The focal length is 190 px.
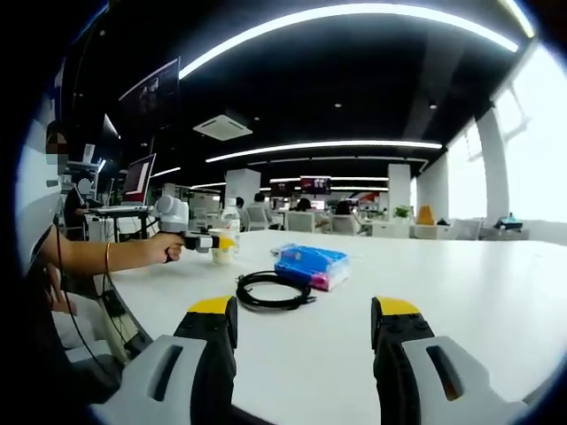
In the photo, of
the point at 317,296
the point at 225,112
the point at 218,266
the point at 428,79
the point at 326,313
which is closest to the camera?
the point at 326,313

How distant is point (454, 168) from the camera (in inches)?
103.42

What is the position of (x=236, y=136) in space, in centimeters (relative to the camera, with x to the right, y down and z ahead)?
(-132.8, -162.7, 352.6)

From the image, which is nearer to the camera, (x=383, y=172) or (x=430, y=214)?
(x=430, y=214)

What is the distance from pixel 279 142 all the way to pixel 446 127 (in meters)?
3.828

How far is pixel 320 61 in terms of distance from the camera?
1759mm

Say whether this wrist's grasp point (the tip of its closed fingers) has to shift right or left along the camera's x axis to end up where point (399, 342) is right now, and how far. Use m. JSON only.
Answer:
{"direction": "right", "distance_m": 0.030}

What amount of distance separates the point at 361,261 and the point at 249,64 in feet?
8.391

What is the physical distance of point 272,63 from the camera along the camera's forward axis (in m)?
1.798

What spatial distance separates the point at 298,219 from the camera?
9.052 feet

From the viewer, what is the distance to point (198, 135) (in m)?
3.578

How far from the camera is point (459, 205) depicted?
7.830 ft

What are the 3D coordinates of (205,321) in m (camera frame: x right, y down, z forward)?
(-0.047, 0.053, 0.072)

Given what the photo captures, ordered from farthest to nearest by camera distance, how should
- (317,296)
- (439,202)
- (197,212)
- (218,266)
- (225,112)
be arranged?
(197,212) > (439,202) > (225,112) > (218,266) > (317,296)

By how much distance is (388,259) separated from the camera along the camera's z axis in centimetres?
57.3

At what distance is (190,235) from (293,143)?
4.223 metres

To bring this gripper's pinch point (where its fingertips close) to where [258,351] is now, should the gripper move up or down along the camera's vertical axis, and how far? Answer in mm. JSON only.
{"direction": "down", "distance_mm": 88}

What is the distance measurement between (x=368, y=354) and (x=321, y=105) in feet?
10.881

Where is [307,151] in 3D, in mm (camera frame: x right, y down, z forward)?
(218, -1606, 4622)

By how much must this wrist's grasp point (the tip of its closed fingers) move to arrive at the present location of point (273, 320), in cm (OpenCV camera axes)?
(-4.6, 8.8, 9.2)

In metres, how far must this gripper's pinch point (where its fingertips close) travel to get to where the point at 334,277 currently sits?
0.247

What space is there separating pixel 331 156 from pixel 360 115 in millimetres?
1805

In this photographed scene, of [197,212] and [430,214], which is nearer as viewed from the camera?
[430,214]

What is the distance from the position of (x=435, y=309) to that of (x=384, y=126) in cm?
381.5

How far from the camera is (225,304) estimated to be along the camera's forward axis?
0.092 m

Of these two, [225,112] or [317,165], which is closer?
[225,112]

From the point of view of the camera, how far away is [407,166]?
437.1cm
